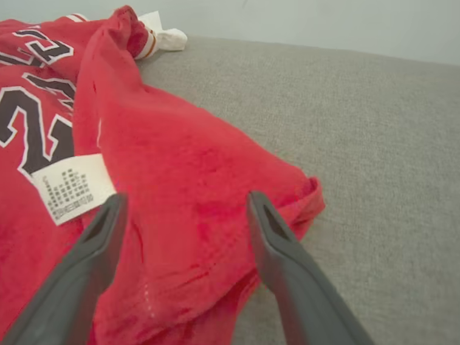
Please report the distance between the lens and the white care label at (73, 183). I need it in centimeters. 12.4 cm.
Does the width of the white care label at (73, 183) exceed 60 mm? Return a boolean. False
